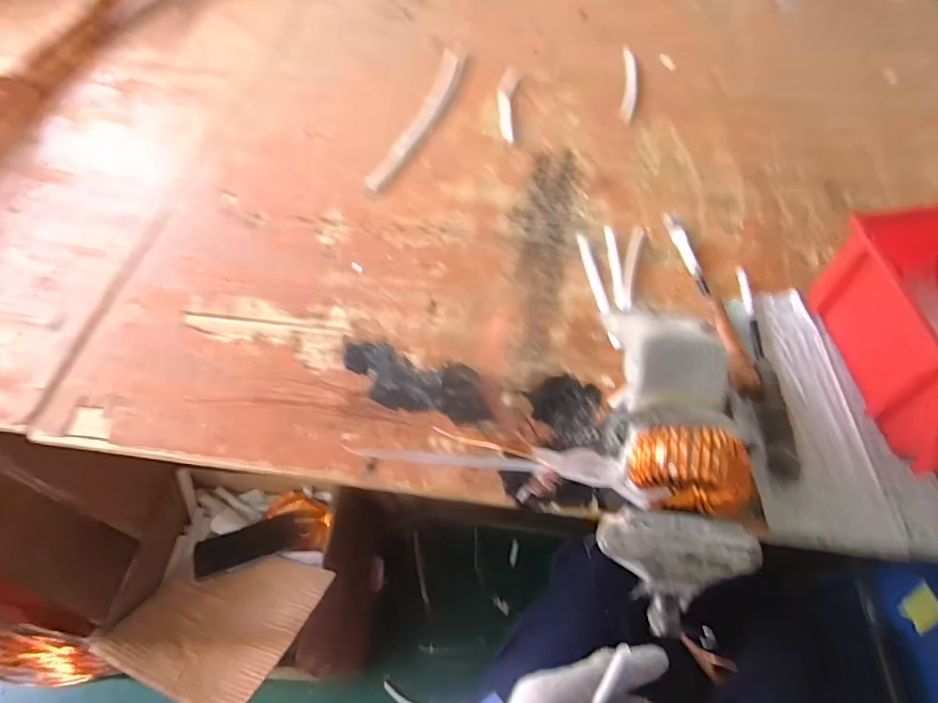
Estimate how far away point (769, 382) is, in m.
0.563
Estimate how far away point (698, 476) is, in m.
0.341
